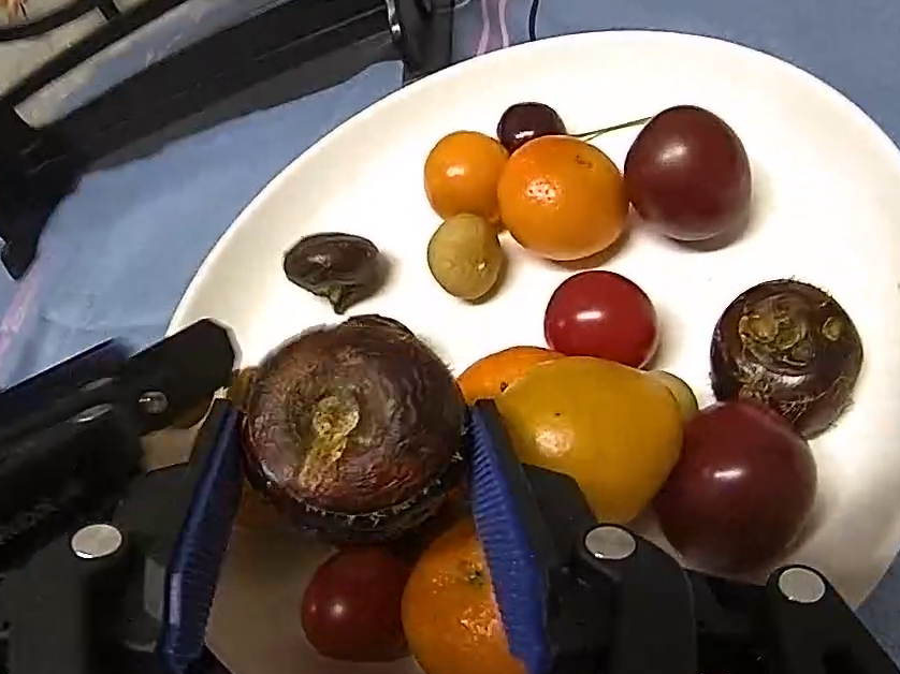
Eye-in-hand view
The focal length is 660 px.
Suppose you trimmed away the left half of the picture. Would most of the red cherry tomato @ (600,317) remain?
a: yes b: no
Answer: a: yes
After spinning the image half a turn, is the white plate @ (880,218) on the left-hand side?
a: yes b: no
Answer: a: yes
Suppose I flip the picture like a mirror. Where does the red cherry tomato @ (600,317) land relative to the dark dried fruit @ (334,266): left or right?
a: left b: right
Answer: a: left
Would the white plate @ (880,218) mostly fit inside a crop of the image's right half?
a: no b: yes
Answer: b: yes
